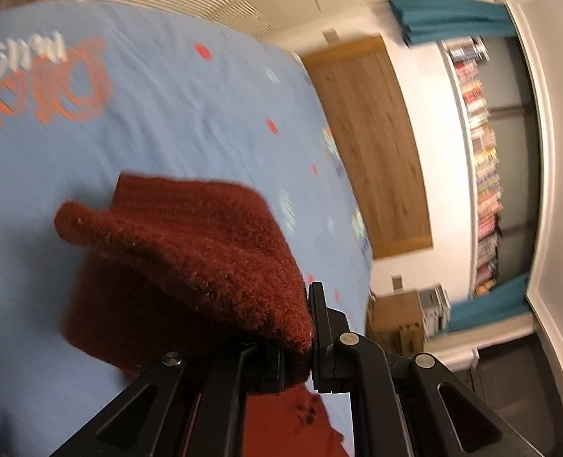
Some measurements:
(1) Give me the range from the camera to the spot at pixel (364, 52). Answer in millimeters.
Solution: 1000
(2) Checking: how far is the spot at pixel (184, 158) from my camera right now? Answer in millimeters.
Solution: 263
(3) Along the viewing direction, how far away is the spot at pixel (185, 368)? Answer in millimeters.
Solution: 67
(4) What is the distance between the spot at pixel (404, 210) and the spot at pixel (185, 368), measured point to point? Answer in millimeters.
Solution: 1611
